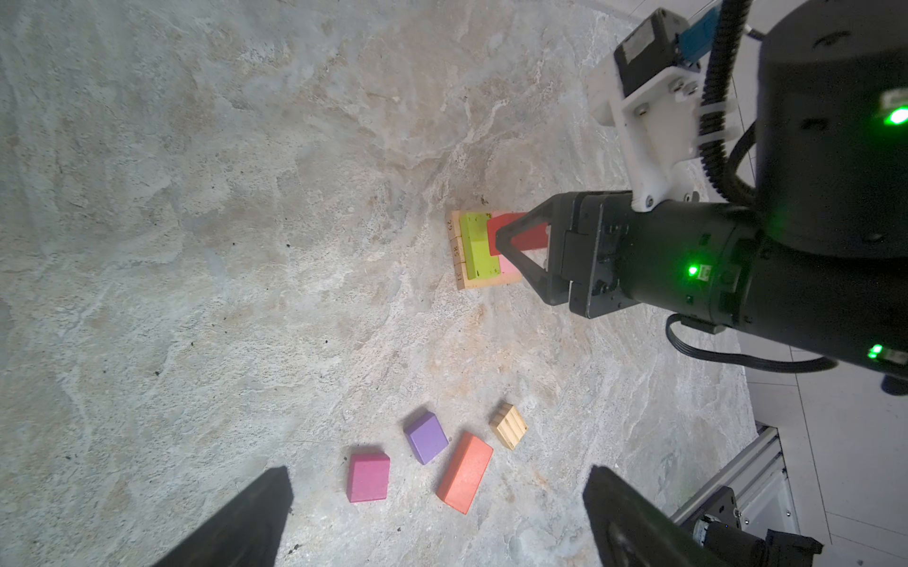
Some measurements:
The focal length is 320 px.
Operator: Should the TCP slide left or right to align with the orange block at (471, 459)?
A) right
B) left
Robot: A)
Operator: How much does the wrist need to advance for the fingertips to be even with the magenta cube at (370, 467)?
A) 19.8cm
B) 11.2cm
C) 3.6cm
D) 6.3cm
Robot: B)
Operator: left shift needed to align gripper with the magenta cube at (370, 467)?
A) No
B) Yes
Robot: B)
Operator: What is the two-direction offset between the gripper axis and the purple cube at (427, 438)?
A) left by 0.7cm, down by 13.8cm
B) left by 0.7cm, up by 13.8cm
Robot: A)
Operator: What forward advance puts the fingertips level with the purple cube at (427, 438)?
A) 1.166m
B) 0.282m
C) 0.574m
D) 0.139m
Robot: D)
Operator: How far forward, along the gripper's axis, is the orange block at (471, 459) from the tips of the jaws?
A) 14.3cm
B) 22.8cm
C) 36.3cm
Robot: A)
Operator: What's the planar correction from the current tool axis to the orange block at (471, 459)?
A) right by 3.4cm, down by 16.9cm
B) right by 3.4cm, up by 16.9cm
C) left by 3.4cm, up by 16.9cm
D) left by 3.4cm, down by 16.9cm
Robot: A)
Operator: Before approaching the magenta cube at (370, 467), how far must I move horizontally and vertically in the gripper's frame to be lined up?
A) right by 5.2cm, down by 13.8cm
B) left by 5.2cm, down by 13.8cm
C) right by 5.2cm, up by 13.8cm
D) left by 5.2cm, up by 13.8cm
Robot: B)
